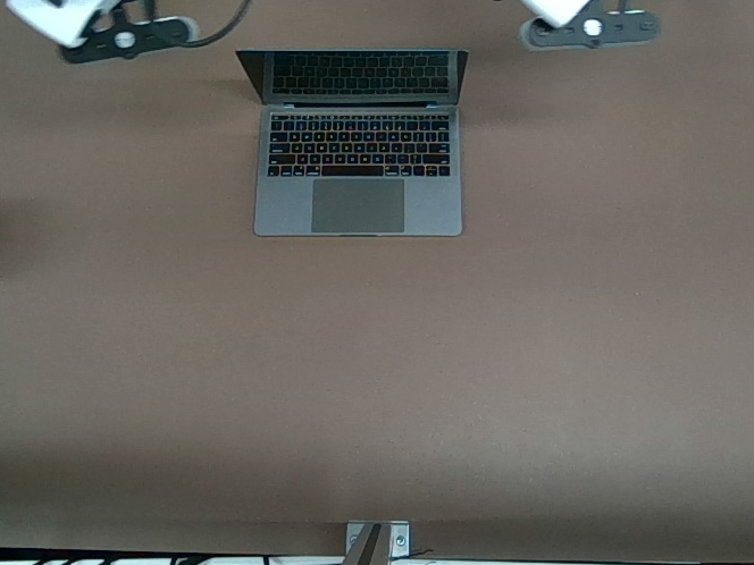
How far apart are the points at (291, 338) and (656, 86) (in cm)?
68.6
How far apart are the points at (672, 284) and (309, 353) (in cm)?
53.0
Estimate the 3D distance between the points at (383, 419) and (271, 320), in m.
0.208
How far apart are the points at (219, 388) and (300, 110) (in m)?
0.430
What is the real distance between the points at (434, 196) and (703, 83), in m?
0.471
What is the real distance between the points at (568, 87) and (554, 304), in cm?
35.0
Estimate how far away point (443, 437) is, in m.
1.001
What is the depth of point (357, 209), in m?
1.095
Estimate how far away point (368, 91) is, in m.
1.150
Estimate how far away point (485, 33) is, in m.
1.202
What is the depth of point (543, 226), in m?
1.100
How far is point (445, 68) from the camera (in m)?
1.151
